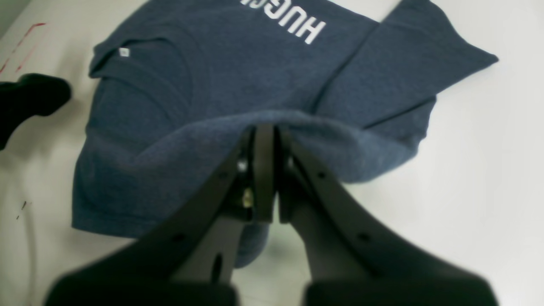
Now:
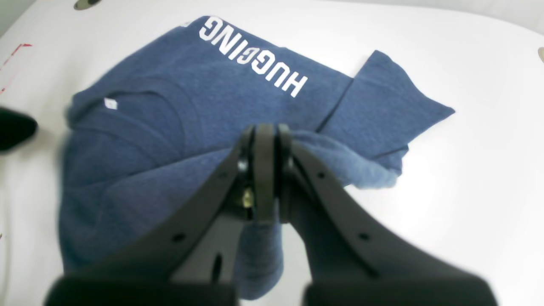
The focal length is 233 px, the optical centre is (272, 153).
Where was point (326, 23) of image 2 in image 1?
out of view
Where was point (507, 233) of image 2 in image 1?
out of view
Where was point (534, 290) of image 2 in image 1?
out of view
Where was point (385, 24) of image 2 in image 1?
out of view
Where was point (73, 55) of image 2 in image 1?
[83, 27]
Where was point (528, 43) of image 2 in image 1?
out of view
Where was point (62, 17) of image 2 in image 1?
out of view
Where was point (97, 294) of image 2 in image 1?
on the gripper
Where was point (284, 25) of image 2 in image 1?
out of view
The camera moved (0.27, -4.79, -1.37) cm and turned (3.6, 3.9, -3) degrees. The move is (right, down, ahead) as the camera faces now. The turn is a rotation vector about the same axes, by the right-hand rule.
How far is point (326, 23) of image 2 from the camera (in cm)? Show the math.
Same point in image 1: out of view, so can't triangulate
Estimated depth ≈ 42.0 cm
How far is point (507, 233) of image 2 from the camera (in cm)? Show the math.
Same point in image 1: out of view, so can't triangulate
Estimated depth ≈ 22.5 cm
